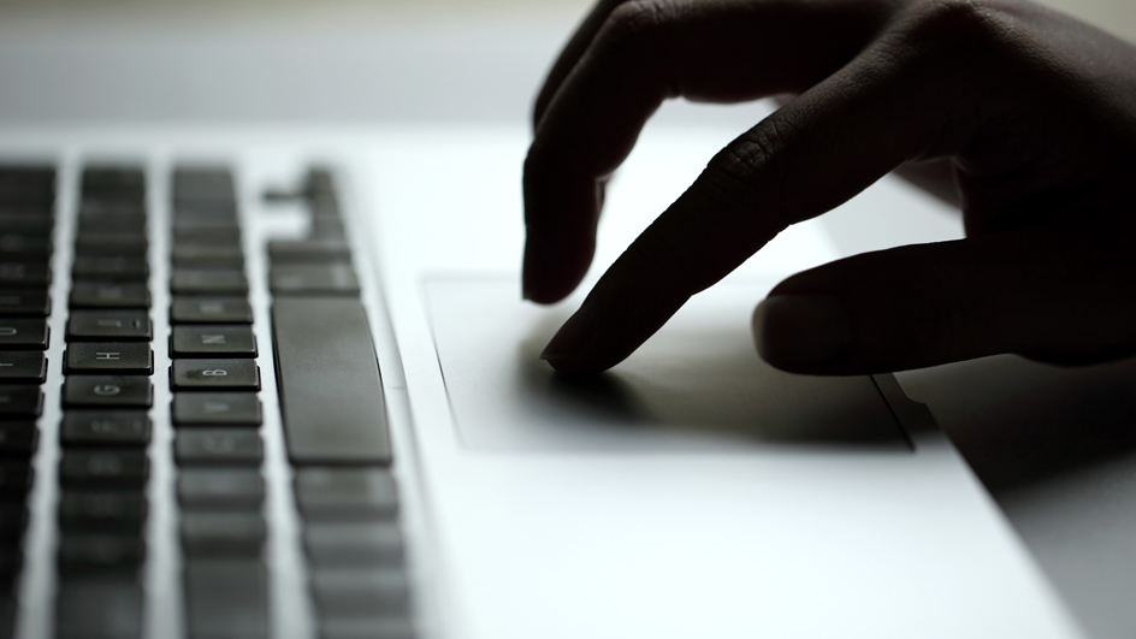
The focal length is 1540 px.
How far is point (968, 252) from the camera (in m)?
0.308
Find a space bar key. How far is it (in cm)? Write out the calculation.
Pixel: (329, 383)
Edge pixels: (308, 297), (348, 463)
Span in pixels = sqrt((348 - 308)^2 + (463 - 297)^2) = 171 px
Physical span ≈ 3.1 cm
Depth = focal length * physical span / span in pixels = 1540 * 3.1 / 171 = 27.9 cm
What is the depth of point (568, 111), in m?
0.339
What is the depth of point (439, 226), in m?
0.361
